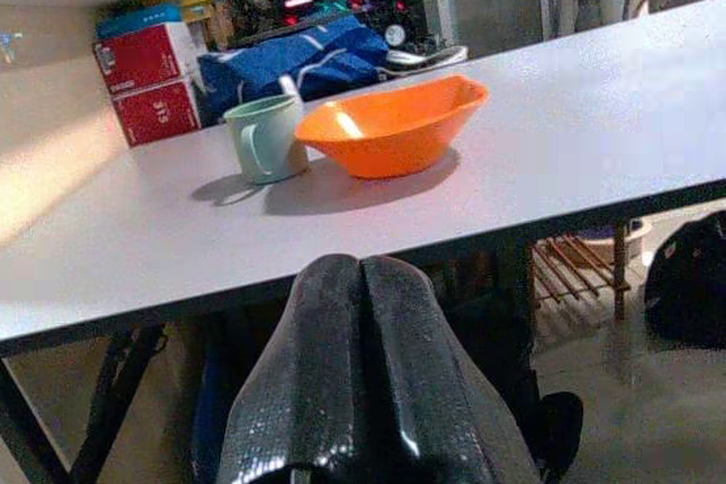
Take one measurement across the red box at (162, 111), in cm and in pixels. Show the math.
True size ~ 15.4 cm
Edge pixels: (121, 123), (194, 103)
Size in the image = sqrt((194 - 121)**2 + (123 - 103)**2) = 76 px
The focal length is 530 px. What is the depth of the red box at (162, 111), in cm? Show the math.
Depth = focal length * true size / size in the image = 530 * 15.4 / 76 = 107.4 cm
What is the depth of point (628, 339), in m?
1.185
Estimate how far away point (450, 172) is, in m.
0.480
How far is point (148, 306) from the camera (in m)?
0.383
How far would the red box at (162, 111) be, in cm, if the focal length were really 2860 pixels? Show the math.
Depth = focal length * true size / size in the image = 2860 * 15.4 / 76 = 579.5 cm
